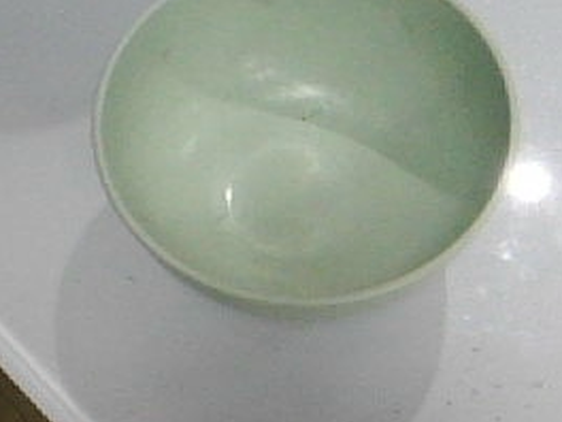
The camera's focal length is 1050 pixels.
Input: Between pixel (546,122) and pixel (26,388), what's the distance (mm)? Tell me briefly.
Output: Around 218 millimetres, point to point.
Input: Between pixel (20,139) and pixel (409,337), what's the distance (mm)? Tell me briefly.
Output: Around 167 millimetres, point to point.
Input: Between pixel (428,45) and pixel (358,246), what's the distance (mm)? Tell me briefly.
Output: Around 72 millimetres, point to point.
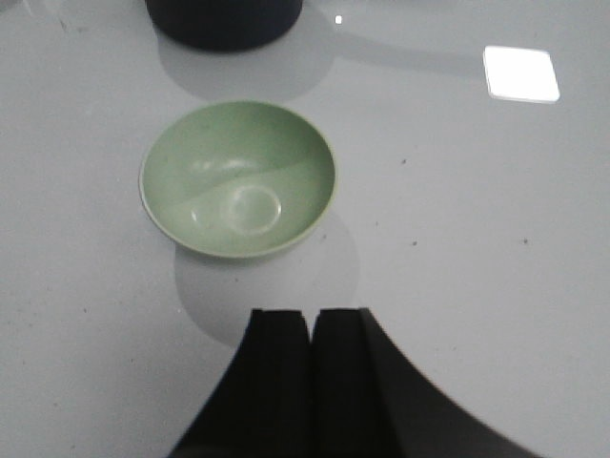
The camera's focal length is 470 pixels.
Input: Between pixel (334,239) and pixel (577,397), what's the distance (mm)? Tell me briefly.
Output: Around 196 millimetres, point to point.
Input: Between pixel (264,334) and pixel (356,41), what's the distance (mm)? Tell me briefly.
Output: Around 437 millimetres, point to point.
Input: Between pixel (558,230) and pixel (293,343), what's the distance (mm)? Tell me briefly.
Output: Around 352 millimetres, point to point.
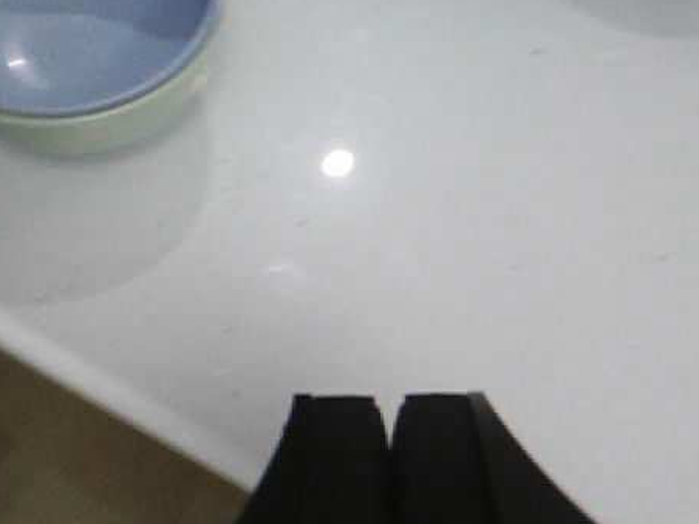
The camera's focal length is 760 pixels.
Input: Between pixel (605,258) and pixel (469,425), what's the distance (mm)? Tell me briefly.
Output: Around 287 millimetres, point to point.
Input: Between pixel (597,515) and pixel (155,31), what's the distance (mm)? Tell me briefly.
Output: Around 300 millimetres, point to point.
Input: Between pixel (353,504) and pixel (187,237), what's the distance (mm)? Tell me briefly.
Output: Around 283 millimetres, point to point.
